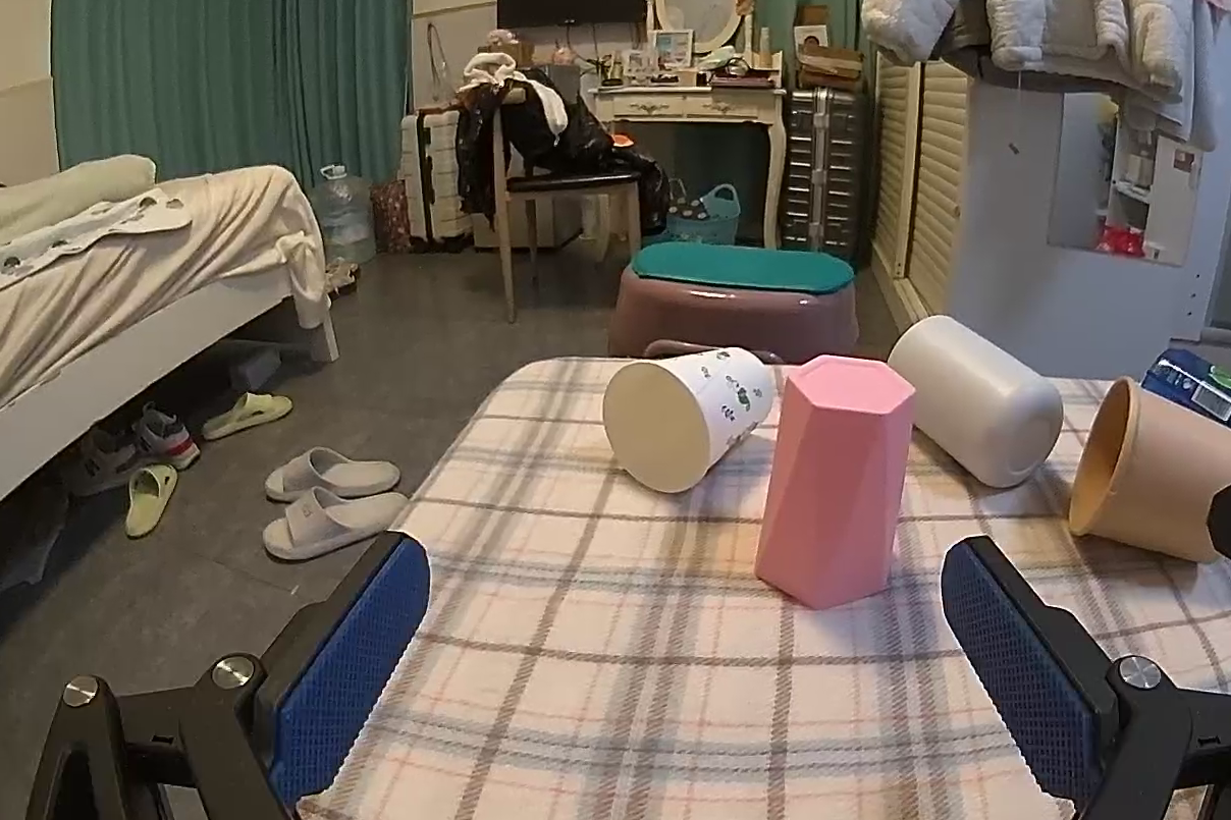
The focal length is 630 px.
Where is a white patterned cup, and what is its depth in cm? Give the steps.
Location: (684, 417)
Edge pixels: (683, 354), (699, 480)
Size in pixels = √((699 − 683)² + (480 − 354)²) = 127 px
Actual size ≈ 6.5 cm
Distance = focal length × actual size / size in pixels = 630 × 6.5 / 127 = 32.2 cm
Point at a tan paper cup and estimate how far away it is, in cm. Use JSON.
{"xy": [1162, 471], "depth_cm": 23.1}
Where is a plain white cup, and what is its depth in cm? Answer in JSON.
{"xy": [978, 396], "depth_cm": 31.7}
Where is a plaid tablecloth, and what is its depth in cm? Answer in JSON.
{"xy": [666, 681], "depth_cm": 21.9}
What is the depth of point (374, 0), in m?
2.691
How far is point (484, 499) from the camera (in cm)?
32.3
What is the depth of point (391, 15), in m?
2.714
